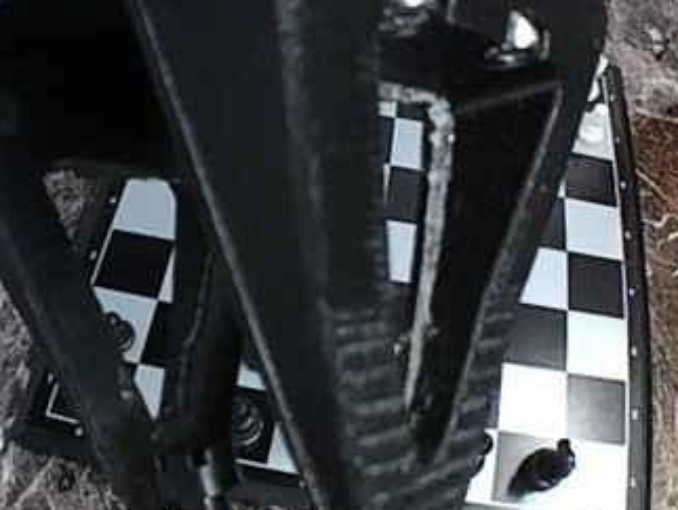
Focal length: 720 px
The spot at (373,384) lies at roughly 0.073 m from the camera.
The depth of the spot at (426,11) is 0.070 m.
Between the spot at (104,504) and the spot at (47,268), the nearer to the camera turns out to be the spot at (47,268).
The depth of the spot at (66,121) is 0.104 m.
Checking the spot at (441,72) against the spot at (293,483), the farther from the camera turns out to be the spot at (293,483).
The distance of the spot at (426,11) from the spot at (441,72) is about 0.016 m.
